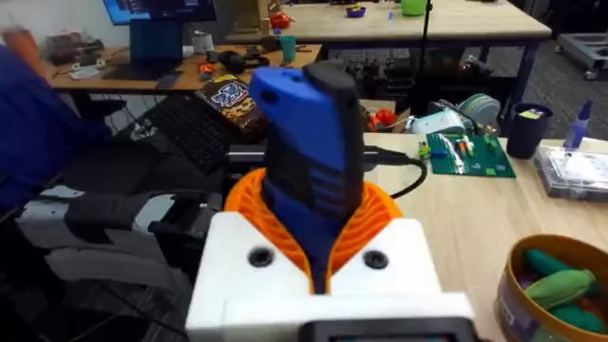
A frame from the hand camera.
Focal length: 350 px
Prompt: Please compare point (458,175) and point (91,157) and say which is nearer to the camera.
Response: point (458,175)

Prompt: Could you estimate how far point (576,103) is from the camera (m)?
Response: about 2.80 m

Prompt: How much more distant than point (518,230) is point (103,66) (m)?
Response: about 1.27 m

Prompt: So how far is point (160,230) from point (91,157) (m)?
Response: about 1.70 m

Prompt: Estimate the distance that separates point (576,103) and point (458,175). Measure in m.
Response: about 2.84 m

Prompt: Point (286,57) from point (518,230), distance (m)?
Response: about 1.49 m

